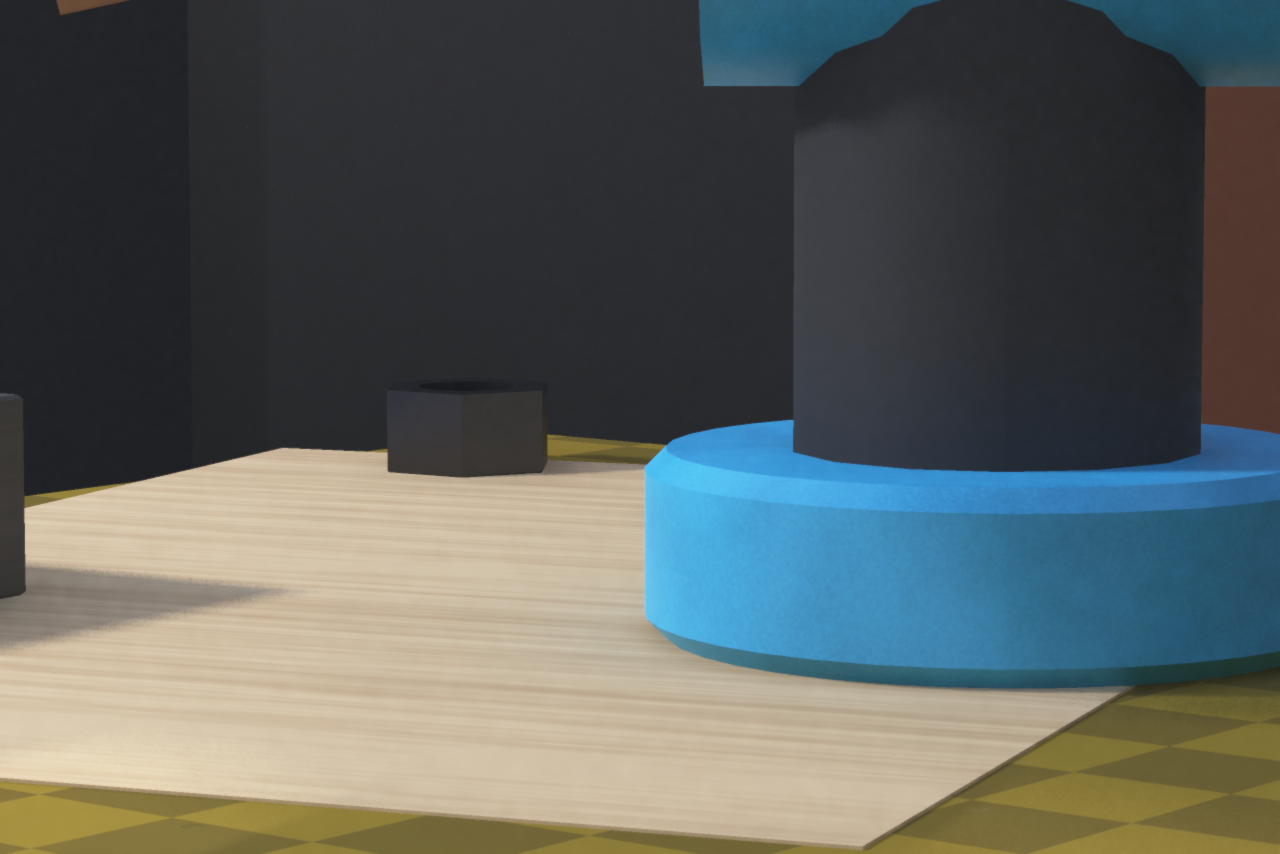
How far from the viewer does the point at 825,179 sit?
76.7 centimetres

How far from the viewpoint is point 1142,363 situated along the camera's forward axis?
761 mm

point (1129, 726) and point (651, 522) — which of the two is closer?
point (1129, 726)

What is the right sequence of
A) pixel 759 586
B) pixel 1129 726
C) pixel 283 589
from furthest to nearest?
1. pixel 283 589
2. pixel 759 586
3. pixel 1129 726

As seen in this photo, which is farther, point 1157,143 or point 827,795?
point 1157,143

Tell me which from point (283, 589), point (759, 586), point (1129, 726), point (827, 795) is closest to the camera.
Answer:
point (827, 795)

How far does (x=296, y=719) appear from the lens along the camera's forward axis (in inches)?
27.75

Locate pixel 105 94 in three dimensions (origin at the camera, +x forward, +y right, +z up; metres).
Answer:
(3.934, -0.495, 0.308)

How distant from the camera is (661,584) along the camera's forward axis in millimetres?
775

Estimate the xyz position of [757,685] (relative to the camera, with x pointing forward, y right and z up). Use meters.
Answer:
(0.738, 0.020, -0.045)

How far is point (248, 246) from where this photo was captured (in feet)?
14.150

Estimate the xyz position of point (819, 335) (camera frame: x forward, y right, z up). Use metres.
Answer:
(0.773, 0.033, 0.017)

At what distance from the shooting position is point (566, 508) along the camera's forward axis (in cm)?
98.0

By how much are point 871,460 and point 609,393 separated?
364.0 centimetres

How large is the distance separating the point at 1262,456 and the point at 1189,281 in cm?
3.5

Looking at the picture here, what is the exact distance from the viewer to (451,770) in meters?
0.660

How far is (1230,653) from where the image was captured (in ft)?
2.434

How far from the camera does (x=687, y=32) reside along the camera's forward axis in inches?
172.39

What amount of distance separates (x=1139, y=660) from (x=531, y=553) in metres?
0.204

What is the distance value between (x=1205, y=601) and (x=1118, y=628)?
0.017 meters

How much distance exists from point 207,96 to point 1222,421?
119.37 inches

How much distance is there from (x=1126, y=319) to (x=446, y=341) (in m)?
3.617
